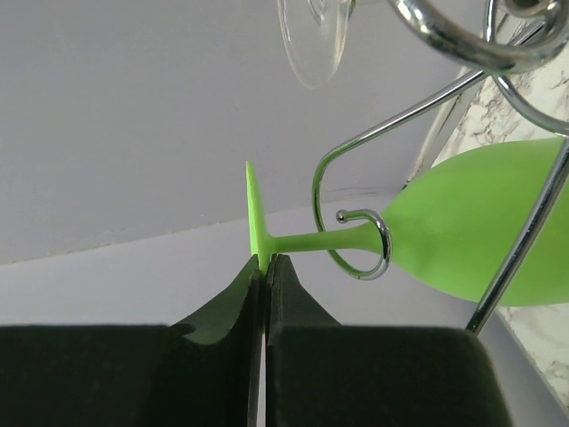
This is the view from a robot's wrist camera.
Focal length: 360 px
Question: how far away is the spot at (x=195, y=301) from the camera in this shot
Give it in cm.
Answer: 49 centimeters

Question: How far away from the viewer does the spot at (x=374, y=283) sit? Give it in cm.
Answer: 54 centimeters

Question: Estimate the camera's range to the spot at (x=215, y=83). Give it in cm.
Answer: 40 centimeters

Question: For this image, determine the depth of the spot at (x=16, y=35). Give it in cm.
Answer: 31 centimeters

Question: Distance of the spot at (x=374, y=283) relative to the spot at (x=78, y=49)? Give it in cm.
Answer: 47 centimeters

Question: Report the depth value at the spot at (x=78, y=49). Give it in cm.
Answer: 33 centimeters

